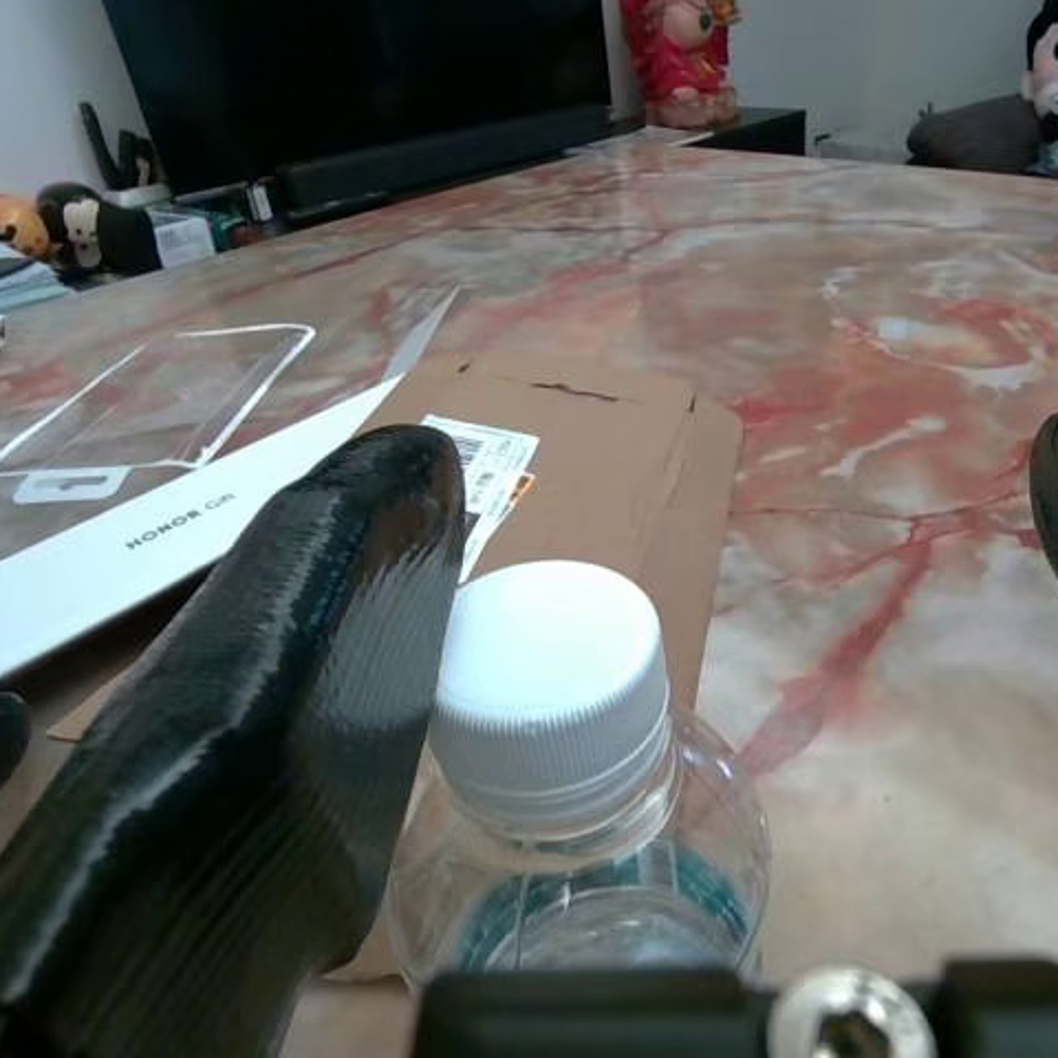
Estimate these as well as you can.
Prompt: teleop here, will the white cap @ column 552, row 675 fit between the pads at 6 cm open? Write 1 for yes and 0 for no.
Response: 1

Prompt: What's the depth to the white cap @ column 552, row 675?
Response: approximately 9.2 cm

